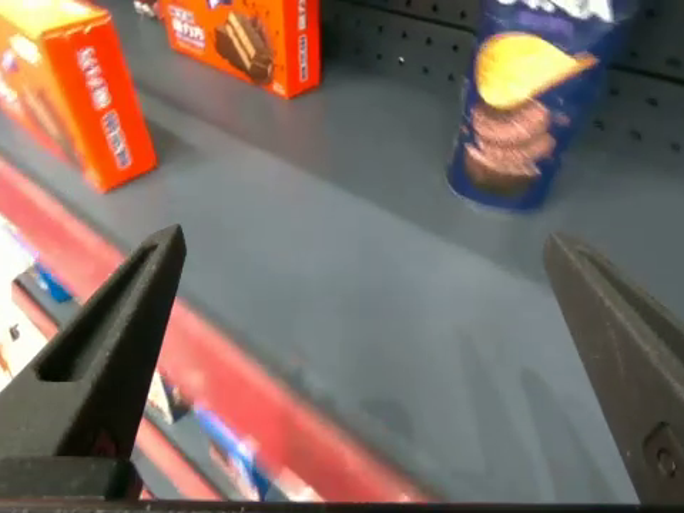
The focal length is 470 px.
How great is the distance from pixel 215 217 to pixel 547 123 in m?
0.20

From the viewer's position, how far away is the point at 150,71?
447 mm

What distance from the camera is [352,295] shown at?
26.0 cm

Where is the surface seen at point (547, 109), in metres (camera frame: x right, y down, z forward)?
(0.105, -0.075, 0.238)

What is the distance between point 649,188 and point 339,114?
23.3 cm

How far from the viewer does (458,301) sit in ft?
0.83

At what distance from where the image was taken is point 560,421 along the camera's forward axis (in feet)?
0.68

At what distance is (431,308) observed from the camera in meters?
0.25

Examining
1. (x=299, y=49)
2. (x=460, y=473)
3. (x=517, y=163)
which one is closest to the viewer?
(x=460, y=473)

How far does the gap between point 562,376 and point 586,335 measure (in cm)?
13.5

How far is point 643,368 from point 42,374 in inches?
4.13

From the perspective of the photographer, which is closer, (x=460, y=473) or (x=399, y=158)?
(x=460, y=473)

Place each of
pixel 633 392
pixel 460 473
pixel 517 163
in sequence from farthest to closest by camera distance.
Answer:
pixel 517 163
pixel 460 473
pixel 633 392

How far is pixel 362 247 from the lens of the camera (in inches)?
11.16

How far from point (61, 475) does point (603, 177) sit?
34.7 cm

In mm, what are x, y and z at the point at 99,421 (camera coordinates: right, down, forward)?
(-40, 27, 76)

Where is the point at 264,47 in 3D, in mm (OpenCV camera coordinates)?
(-66, -178, 394)

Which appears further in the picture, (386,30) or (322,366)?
(386,30)

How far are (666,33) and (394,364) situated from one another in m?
0.32

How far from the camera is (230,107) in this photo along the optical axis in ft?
1.31

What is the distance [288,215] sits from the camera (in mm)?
306

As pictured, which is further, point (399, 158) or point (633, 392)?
point (399, 158)

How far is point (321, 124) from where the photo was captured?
38.1 centimetres
